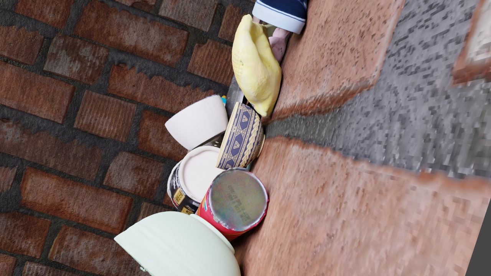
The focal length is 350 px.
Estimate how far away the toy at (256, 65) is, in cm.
56.0
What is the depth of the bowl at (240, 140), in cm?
57.5
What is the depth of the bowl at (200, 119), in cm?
64.8
